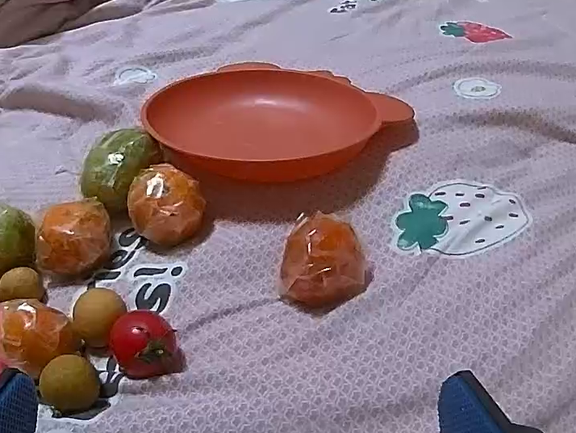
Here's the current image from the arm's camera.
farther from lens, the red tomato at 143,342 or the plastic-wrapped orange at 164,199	The plastic-wrapped orange.
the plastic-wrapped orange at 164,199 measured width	0.042 m.
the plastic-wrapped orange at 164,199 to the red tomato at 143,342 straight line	0.081 m.
